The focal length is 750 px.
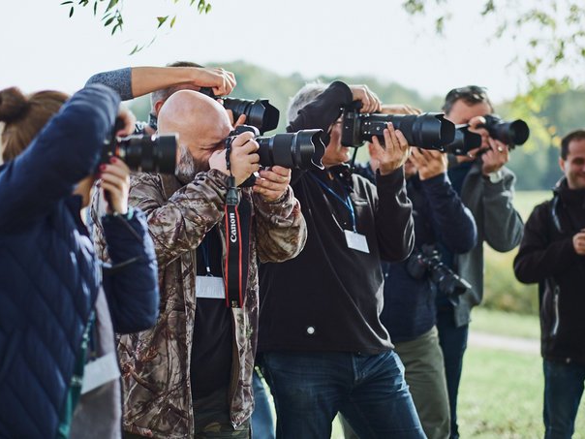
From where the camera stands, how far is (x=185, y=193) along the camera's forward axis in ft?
8.02

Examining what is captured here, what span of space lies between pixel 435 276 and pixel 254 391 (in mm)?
1173

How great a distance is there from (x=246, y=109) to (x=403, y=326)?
146 centimetres

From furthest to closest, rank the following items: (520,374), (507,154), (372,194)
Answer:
(520,374), (507,154), (372,194)

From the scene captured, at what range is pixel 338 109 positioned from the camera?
327 centimetres

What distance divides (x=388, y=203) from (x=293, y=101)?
707mm

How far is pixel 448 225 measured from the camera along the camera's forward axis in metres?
3.91

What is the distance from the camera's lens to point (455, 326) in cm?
430

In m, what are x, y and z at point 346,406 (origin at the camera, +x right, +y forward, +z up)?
(0.22, 3.11, -0.78)

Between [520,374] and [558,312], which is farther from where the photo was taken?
[520,374]

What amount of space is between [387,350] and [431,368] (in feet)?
2.82

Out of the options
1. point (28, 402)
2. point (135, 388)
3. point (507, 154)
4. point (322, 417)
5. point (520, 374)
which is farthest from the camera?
point (520, 374)

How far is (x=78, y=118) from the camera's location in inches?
64.5

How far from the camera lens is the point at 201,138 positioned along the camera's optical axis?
2649mm

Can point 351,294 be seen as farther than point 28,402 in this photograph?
Yes

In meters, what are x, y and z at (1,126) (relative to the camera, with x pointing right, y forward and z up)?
(-0.75, 1.92, 0.24)

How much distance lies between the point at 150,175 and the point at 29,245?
0.99 m

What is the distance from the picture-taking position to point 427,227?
4.13 m

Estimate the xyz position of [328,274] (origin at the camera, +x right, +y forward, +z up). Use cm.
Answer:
(15, 308, -23)

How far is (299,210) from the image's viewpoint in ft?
9.08

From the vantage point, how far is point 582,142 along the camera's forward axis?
15.0 ft

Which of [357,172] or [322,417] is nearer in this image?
[322,417]

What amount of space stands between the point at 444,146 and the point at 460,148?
319 millimetres
